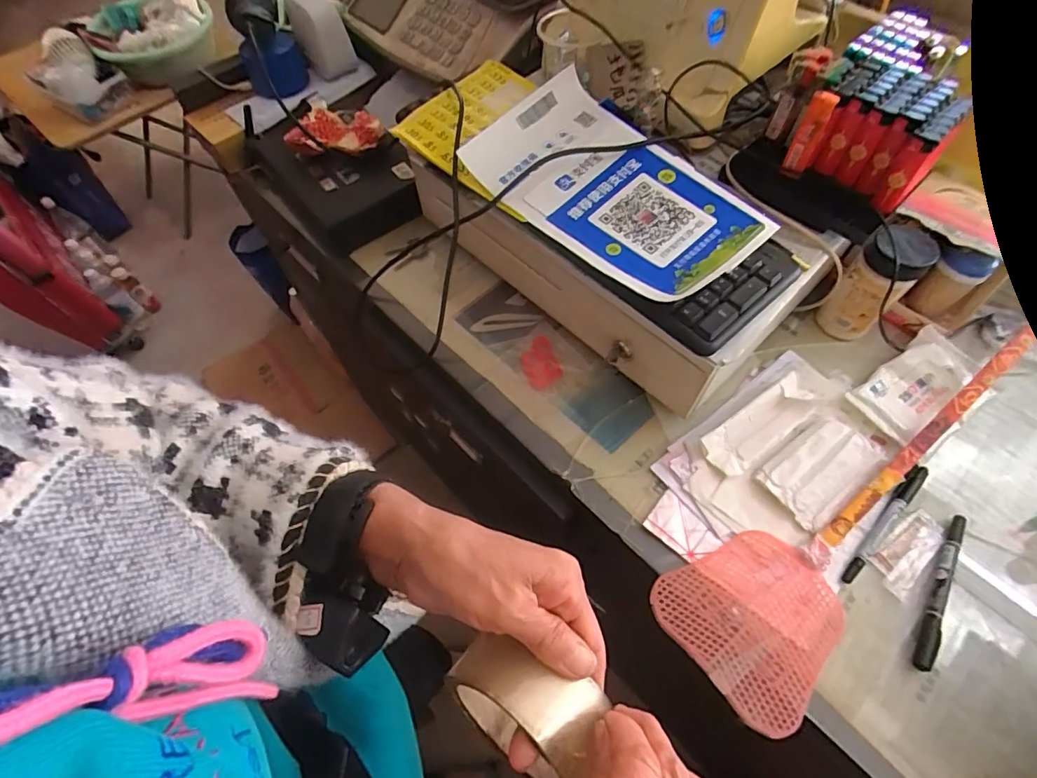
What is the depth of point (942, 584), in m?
0.402
